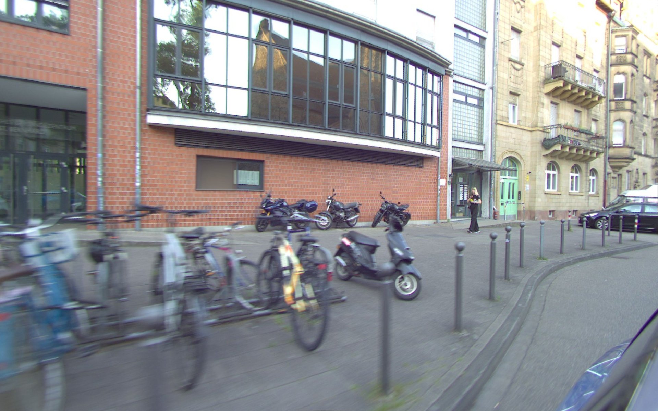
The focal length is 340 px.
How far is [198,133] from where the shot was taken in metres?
10.5

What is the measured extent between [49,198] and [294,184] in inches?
434

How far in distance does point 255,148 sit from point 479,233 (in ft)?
28.6

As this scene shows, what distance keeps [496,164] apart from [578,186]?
12022 mm

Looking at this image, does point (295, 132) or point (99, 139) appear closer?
point (99, 139)

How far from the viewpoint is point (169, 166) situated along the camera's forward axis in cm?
1005

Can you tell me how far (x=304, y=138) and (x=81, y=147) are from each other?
6.70m

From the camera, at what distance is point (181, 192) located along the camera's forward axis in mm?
10277

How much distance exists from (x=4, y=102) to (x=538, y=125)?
81.3ft

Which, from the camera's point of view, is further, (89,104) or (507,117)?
(507,117)

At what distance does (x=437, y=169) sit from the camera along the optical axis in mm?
16307

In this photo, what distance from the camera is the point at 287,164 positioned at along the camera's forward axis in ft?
39.7

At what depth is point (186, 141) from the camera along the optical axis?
10333 mm

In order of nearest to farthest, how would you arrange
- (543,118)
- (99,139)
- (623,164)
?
1. (99,139)
2. (543,118)
3. (623,164)

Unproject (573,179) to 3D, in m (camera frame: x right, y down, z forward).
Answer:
(17.04, -1.44, 23.30)

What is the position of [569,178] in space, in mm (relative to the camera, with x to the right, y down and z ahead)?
(16219, -1476, 22540)

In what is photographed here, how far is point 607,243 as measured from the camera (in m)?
11.1

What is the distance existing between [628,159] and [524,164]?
45.0 feet

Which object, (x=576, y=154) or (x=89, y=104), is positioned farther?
(x=576, y=154)

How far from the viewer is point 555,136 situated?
20.4 m

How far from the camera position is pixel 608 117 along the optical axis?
2665cm

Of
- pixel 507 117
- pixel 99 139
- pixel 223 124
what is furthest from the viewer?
pixel 507 117

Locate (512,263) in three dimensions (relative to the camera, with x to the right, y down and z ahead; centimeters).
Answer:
(411, 131, 745)
